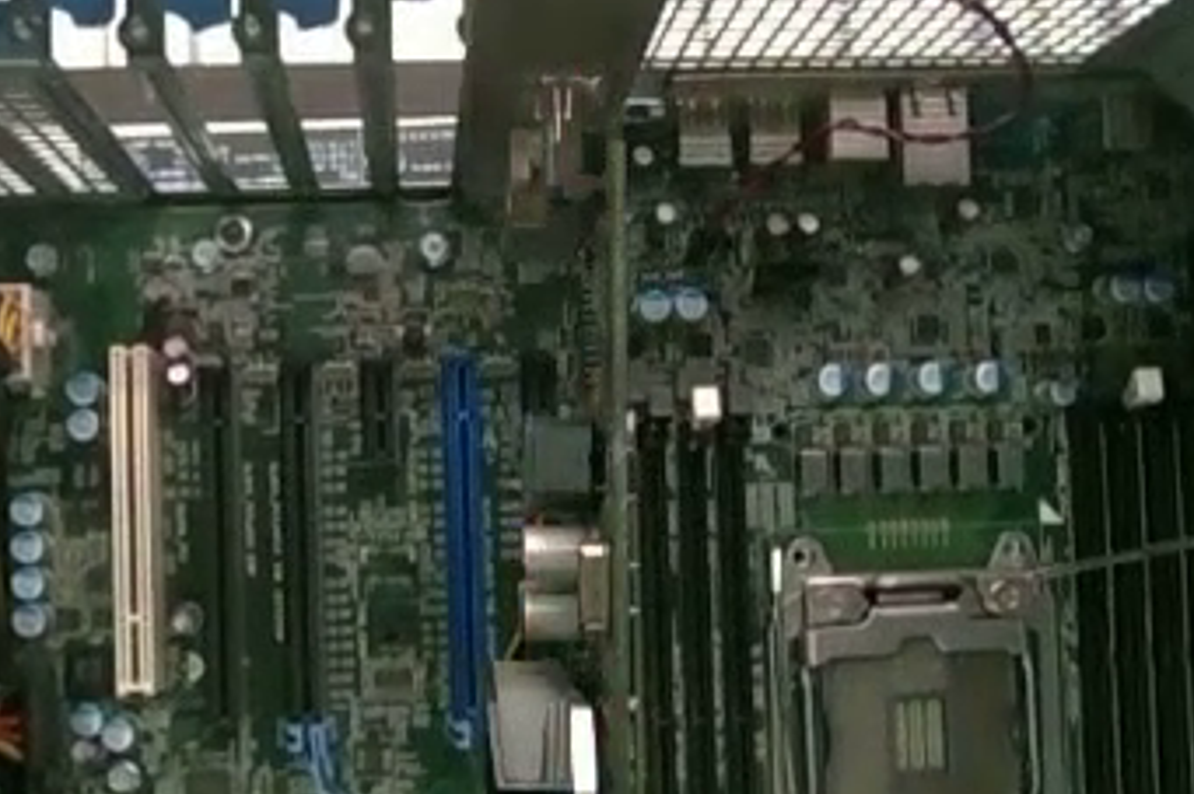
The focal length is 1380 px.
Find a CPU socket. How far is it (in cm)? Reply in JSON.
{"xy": [915, 680], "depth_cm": 35.9}
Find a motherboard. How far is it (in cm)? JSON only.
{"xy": [905, 610], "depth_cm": 35.8}
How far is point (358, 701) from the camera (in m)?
0.354
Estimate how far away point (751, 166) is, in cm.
35.5
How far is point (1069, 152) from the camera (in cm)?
36.9
